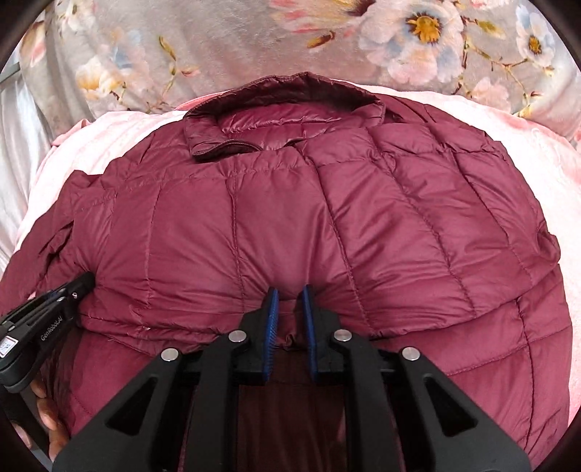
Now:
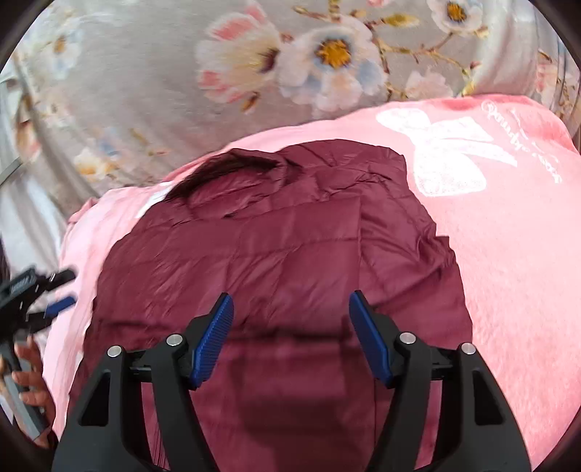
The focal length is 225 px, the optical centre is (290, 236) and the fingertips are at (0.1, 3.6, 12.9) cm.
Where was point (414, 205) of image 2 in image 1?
[528, 195]
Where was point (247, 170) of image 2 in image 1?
[313, 104]
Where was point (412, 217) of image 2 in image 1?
[531, 206]
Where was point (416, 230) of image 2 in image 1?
[535, 221]
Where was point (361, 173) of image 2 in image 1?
[482, 142]
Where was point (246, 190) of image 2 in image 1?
[313, 124]
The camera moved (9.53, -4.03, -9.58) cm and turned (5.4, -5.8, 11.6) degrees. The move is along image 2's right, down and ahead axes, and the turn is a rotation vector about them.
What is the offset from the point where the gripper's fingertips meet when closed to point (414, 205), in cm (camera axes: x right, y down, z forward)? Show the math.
Match in image 1: (528, 195)
Lens distortion: too large to triangulate
Estimated depth ≈ 19.0 cm
Right of the camera ≈ 11.9 cm
Down from the camera ≈ -2.9 cm
Offset = (right, down, depth) − fingertips = (11.9, -2.9, 19.0) − (0.1, 3.6, 12.9) = (11.8, -6.5, 6.1) cm
Between the fingers? no
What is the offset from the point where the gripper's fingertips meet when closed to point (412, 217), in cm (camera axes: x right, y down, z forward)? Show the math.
Match in image 1: (531, 206)
Lens distortion: too large to triangulate
Estimated depth ≈ 18.4 cm
Right of the camera ≈ 11.2 cm
Down from the camera ≈ -1.7 cm
Offset = (right, down, depth) − fingertips = (11.2, -1.7, 18.4) − (0.1, 3.6, 12.9) = (11.1, -5.3, 5.5) cm
Between the fingers? no
